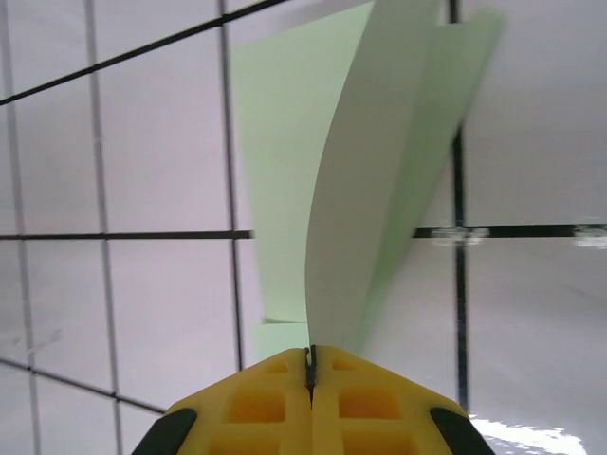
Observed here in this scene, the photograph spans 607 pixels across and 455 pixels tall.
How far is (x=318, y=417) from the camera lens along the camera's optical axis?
2.39 inches

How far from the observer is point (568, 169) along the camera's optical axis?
113 mm

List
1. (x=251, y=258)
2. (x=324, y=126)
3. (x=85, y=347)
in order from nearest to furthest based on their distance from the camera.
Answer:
1. (x=324, y=126)
2. (x=251, y=258)
3. (x=85, y=347)

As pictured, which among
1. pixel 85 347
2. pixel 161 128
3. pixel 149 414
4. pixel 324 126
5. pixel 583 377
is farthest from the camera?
pixel 85 347

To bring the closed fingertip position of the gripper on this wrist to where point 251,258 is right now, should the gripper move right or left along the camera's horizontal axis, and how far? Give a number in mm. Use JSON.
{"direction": "left", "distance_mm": 26}

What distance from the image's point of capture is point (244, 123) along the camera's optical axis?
0.555 ft

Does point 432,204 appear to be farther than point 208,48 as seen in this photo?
No

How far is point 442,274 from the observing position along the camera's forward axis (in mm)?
133

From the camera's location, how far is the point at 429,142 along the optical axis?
0.131 metres

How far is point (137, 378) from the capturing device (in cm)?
21.9

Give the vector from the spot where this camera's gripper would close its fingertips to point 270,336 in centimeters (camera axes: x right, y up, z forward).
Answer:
(-1.7, -1.3, 7.6)

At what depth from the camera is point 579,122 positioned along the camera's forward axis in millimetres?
111

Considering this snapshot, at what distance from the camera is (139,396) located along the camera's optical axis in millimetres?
220

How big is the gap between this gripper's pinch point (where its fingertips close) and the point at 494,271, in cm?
7.3

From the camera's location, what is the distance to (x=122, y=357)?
22.5cm

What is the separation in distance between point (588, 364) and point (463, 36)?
112 millimetres

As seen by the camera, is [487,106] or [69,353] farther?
[69,353]

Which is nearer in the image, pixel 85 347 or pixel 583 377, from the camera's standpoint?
pixel 583 377

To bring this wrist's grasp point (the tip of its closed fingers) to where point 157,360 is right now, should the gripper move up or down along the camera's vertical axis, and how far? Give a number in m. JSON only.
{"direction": "down", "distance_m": 0.038}

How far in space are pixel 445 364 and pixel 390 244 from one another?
4.8 cm

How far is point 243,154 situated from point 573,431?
0.521 ft

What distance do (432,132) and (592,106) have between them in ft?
0.148

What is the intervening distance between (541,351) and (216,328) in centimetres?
13.8

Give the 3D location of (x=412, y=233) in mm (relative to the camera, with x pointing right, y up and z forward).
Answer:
(40, -1, 137)

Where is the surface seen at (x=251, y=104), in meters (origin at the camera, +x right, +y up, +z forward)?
(-0.023, 0.057, 0.167)

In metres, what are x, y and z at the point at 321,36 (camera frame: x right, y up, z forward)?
(0.007, 0.078, 0.149)

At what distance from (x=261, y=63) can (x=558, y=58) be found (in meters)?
0.110
